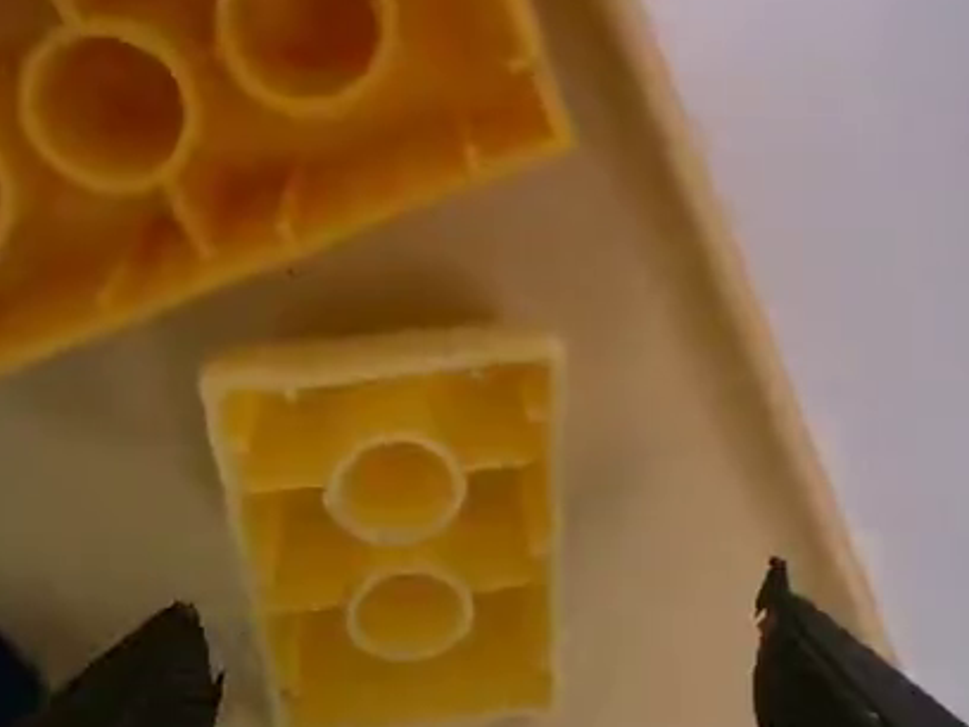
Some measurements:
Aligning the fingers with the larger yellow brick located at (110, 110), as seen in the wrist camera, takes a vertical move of 54 mm up.
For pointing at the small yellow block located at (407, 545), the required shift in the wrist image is up.
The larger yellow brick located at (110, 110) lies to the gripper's left.
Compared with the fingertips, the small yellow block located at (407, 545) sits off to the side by 8 mm to the left.
